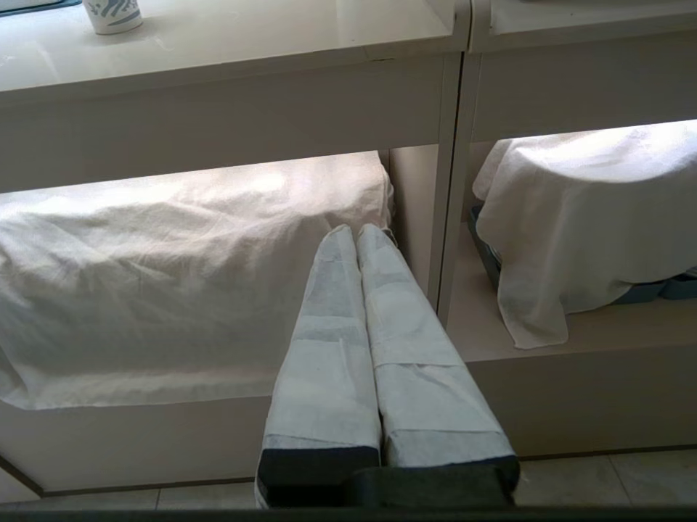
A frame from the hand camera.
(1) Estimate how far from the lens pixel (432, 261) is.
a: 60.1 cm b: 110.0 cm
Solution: a
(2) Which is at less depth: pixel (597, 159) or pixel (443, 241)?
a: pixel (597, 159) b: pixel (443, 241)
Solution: b
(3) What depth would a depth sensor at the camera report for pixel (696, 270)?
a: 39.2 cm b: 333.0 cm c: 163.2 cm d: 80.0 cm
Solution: d
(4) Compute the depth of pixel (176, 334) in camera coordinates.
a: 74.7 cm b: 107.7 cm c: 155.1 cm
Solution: a
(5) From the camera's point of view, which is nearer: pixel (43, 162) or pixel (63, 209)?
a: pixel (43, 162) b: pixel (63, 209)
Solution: a
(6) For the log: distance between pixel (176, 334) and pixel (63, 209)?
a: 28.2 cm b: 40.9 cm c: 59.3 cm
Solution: a
